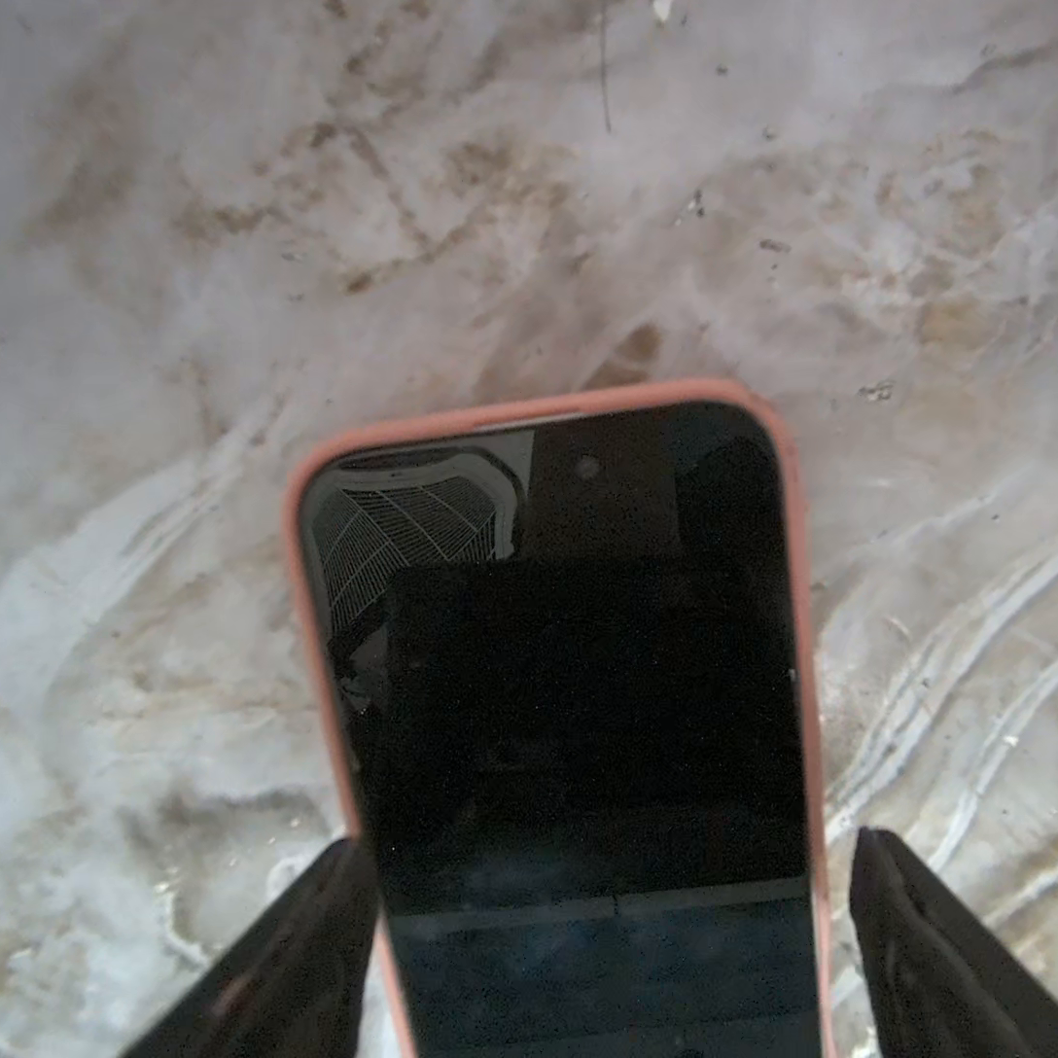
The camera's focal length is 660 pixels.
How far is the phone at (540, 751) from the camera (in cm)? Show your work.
True span ≈ 7.2 cm
Edge pixels: (350, 771), (801, 724)
Span in the image = √((801 - 350)² + (771 - 724)²) = 453 px
Distance from the camera = focal length × true span / span in the image = 660 × 7.2 / 453 = 10.5 cm
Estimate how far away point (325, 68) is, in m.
0.092
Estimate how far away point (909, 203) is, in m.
0.098
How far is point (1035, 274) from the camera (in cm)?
10.0
